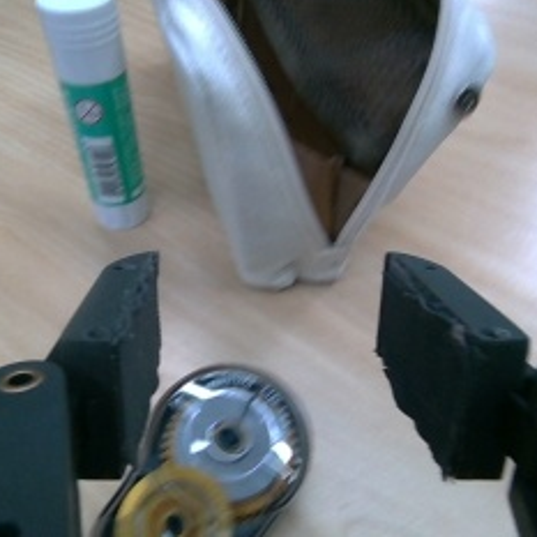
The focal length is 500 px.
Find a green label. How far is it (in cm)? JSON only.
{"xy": [100, 104], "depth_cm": 17.8}
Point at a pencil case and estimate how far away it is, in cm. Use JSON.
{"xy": [333, 72], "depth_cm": 19.0}
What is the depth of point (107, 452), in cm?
7.5
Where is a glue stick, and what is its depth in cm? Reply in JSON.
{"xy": [77, 5], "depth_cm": 15.7}
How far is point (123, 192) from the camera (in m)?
0.21
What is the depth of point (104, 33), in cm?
16.3
